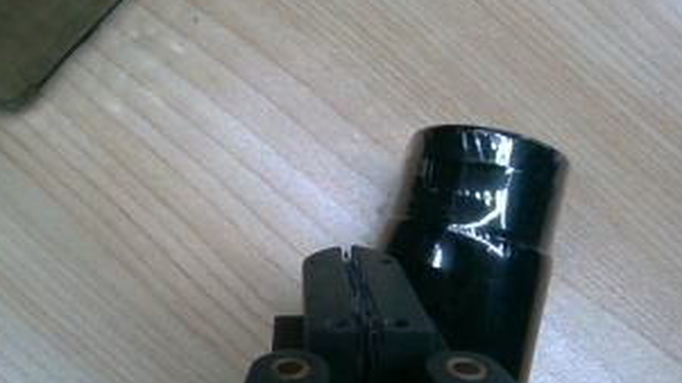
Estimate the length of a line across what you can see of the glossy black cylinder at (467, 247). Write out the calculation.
Physical size ≈ 3.1 cm
Edges: (391, 231), (548, 265)
Size in pixels = √((548 − 391)² + (265 − 231)²) = 161 px
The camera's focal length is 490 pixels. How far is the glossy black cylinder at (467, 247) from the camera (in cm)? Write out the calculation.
Depth = focal length × physical size / size in pixels = 490 × 3.1 / 161 = 9.4 cm
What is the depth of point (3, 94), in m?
0.147
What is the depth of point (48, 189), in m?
0.148
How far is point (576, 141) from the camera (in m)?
0.142
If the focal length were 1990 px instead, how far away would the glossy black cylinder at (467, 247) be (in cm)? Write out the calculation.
Depth = focal length × physical size / size in pixels = 1990 × 3.1 / 161 = 38.3 cm
